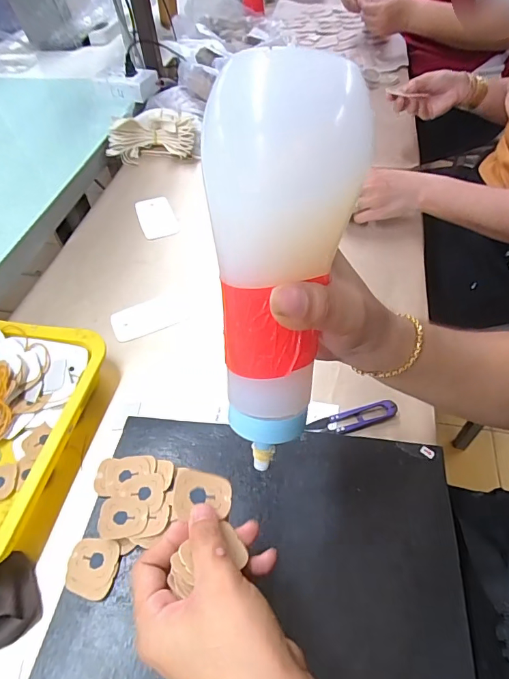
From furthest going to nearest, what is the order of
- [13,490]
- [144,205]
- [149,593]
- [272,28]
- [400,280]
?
[272,28]
[144,205]
[400,280]
[13,490]
[149,593]

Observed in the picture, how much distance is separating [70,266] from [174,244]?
15.7 cm

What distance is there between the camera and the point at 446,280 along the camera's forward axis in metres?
0.696

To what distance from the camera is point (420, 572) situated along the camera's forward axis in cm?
32.6

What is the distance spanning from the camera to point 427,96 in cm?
69.8

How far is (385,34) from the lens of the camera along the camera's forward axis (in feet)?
3.287

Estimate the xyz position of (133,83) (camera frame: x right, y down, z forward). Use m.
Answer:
(-0.238, -0.502, 0.829)

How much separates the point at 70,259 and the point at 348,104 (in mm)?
559

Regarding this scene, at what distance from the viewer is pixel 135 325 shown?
1.720ft

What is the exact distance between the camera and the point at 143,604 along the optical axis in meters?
0.227

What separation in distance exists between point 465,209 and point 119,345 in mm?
496

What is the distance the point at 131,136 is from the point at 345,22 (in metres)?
0.816

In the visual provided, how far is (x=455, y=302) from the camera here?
706 millimetres

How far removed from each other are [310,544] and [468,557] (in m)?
0.135

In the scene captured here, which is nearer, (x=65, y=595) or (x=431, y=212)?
(x=65, y=595)

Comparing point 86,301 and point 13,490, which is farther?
point 86,301

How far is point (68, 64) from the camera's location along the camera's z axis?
107.1cm

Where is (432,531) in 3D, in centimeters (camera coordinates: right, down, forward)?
(14.6, 15.6, 34.4)

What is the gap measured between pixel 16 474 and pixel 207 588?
0.907 ft

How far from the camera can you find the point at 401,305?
532 millimetres

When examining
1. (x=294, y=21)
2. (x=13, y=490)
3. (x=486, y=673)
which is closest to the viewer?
(x=486, y=673)

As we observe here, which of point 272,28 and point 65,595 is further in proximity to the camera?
point 272,28

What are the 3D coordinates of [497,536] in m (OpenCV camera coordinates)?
(0.198, 0.161, 0.344)
